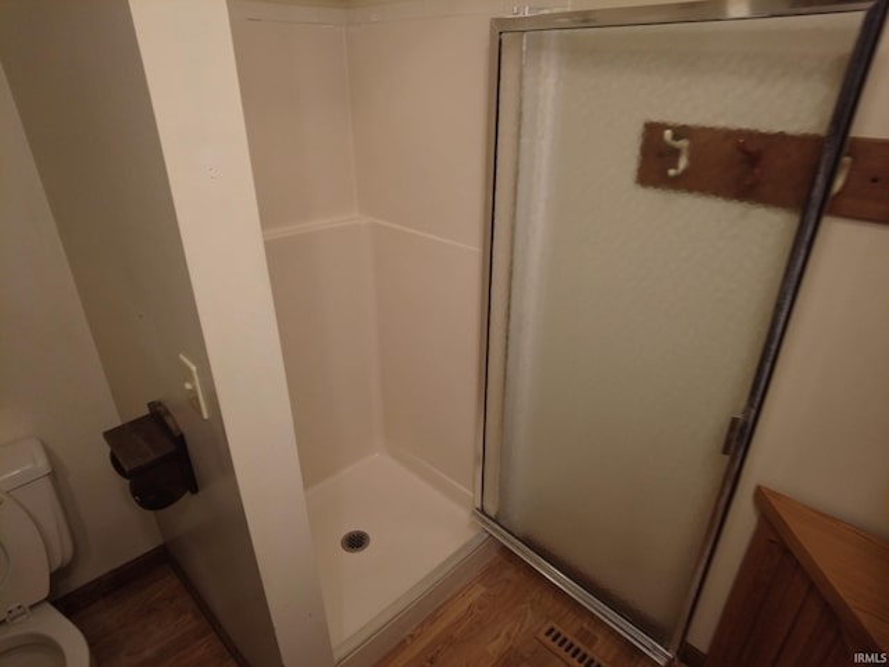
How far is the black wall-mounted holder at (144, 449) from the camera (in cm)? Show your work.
Edges: (130, 420), (177, 502)
True size ~ 20.2 cm
Size in the image = sqrt((177 - 130)**2 + (502 - 420)**2) = 95 px
Focal length ~ 500 px
Distance from the camera = focal length * true size / size in the image = 500 * 20.2 / 95 = 106.3 cm
